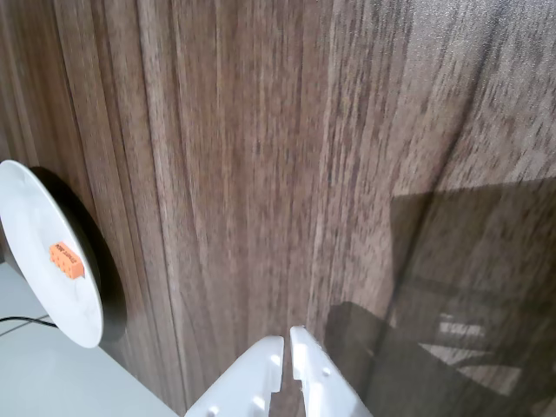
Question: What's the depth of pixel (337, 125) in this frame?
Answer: I'd say 111 mm.

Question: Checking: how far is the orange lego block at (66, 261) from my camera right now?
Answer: About 299 mm.

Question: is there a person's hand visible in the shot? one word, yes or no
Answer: no

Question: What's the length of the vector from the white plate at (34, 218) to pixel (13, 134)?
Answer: About 93 mm, straight-line.

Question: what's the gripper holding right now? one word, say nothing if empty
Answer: nothing

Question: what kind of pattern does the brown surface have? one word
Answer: woodgrain

